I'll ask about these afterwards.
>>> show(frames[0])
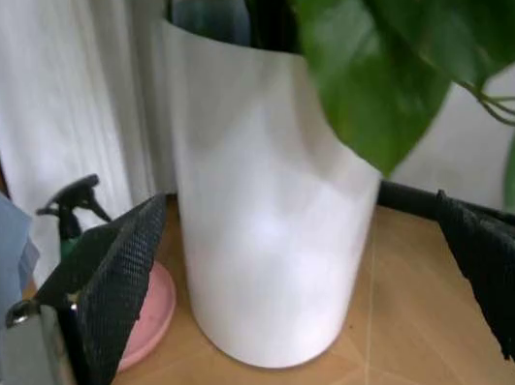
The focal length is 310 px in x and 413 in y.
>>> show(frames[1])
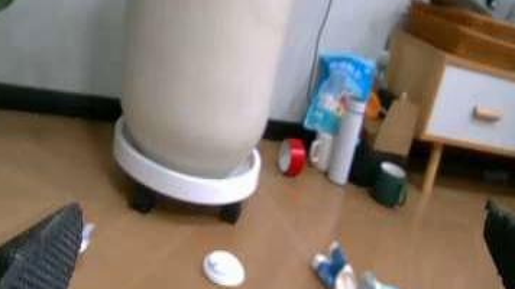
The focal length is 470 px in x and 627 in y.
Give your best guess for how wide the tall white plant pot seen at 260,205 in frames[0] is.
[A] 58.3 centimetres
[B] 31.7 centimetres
B
